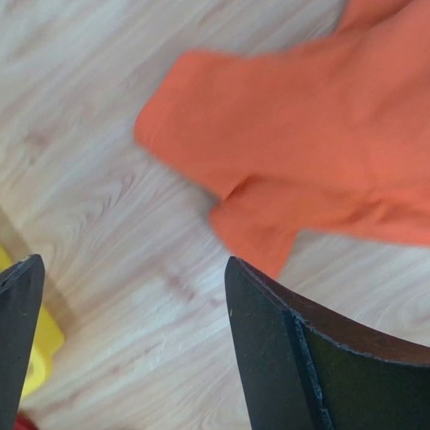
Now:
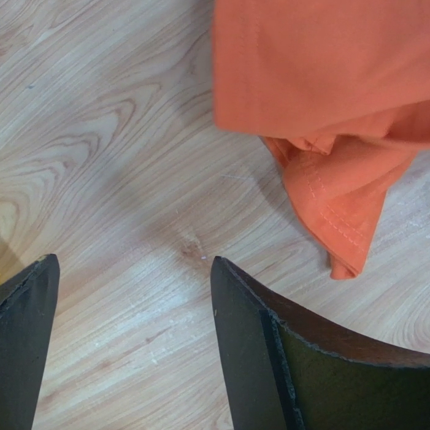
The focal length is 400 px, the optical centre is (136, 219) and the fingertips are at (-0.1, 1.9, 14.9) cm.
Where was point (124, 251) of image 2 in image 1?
[128, 280]
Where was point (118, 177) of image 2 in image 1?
[123, 225]
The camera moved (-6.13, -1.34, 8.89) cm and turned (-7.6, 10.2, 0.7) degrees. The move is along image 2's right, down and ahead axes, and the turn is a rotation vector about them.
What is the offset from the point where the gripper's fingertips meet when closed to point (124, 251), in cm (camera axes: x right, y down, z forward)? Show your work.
Match in image 1: (128, 280)
Lens distortion: small
Without the rotation = (128, 280) rotated by (7.6, -10.2, -0.7) degrees = (57, 228)
Disparity in x = 57 - 124 = -67 px
Pixels from centre = 57 - 136 = -79 px
Depth = (focal length * move right - pixels from centre * move ahead) / disparity = (400 * (-6.13) - (-79) * 8.89) / (-67) = (-2452 - (-702.31)) / (-67) = -1749.69 / (-67) = 26.1 cm
Right of the camera = (x - centre x) * depth / focal length = (124 - 136) * 26.1 / 400 = -0.8 cm
Down from the camera = (y - centre y) * depth / focal length = (251 - 219) * 26.1 / 400 = 2.1 cm
From the fingertips = (right, down, depth) - fingertips = (-0.8, 2.1, 26.1) - (-0.1, 1.9, 14.9) = (-0.7, 0.2, 11.2) cm
Between the fingers? no
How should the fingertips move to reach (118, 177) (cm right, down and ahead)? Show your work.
Match in image 1: (123, 225)
Lens distortion: small
Without the rotation = (123, 225) rotated by (7.6, -10.2, -0.7) degrees = (50, 172)
Disparity in x = 50 - 118 = -68 px
Pixels from centre = 50 - 136 = -86 px
Depth = (focal length * move right - pixels from centre * move ahead) / disparity = (400 * (-6.13) - (-86) * 8.89) / (-68) = (-2452 - (-764.54)) / (-68) = -1687.46 / (-68) = 24.8 cm
Right of the camera = (x - centre x) * depth / focal length = (118 - 136) * 24.8 / 400 = -1.1 cm
Down from the camera = (y - centre y) * depth / focal length = (177 - 219) * 24.8 / 400 = -2.6 cm
From the fingertips = (right, down, depth) - fingertips = (-1.1, -2.6, 24.8) - (-0.1, 1.9, 14.9) = (-1.0, -4.5, 9.9) cm
Between the fingers? no
